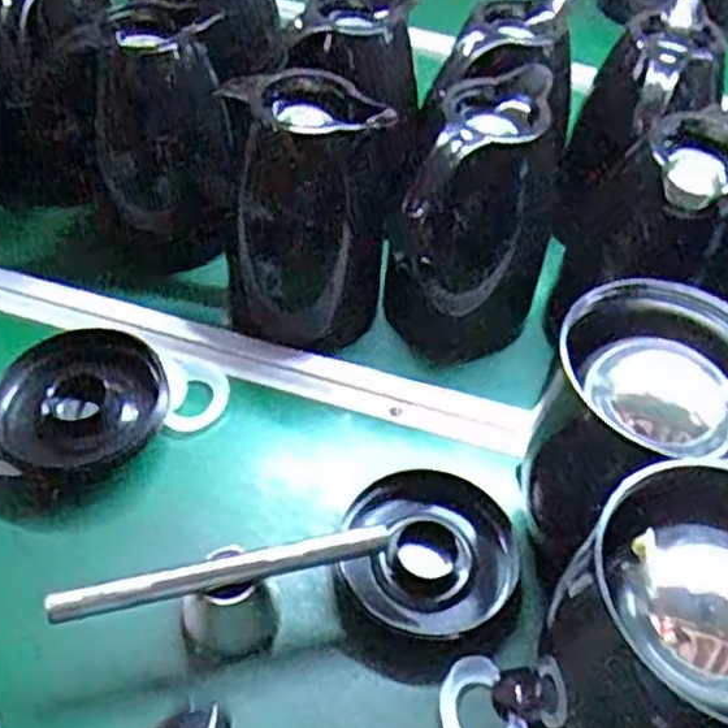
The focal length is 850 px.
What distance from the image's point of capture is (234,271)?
0.714 meters

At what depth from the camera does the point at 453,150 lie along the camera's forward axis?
573 millimetres

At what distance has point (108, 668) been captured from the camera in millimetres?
499

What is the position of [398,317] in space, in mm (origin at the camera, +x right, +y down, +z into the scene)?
(29, -38, 702)

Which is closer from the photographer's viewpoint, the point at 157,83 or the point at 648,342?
the point at 648,342

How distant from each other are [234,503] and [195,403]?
0.099 metres

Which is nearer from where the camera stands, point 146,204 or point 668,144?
point 668,144

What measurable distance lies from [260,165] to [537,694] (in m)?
0.415

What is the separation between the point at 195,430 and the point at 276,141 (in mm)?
221

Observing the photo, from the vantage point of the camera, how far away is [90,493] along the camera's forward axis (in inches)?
23.23

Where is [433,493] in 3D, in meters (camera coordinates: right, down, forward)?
(0.050, 0.093, 0.609)

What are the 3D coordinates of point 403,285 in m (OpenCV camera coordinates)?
(0.032, -0.063, 0.679)

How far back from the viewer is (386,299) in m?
0.688

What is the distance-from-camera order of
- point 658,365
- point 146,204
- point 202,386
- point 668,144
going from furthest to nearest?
point 146,204 > point 202,386 > point 668,144 > point 658,365

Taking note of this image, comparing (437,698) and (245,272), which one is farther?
(245,272)

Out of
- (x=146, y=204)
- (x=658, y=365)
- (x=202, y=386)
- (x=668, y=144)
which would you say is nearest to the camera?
(x=658, y=365)

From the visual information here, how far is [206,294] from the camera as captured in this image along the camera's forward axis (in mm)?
724

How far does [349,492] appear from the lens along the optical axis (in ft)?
2.021

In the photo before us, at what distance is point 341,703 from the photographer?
1.706 ft

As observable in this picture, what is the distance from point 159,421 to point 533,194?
33.0 cm

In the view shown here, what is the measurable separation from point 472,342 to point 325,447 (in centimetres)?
17.4

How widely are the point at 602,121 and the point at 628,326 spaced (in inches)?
10.52

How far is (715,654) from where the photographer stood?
0.399 m
